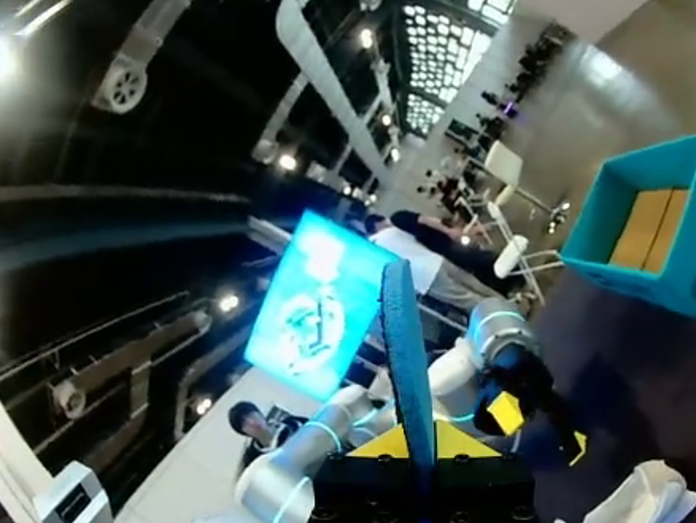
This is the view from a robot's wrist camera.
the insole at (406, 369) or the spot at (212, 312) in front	insole at (406, 369)
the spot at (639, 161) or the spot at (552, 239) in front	spot at (639, 161)
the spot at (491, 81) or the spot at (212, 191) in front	spot at (212, 191)
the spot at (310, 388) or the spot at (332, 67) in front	spot at (310, 388)
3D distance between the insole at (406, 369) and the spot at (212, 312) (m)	6.1
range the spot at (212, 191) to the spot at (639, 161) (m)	5.6
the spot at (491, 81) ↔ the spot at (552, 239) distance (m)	5.2
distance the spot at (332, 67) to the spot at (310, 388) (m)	6.0
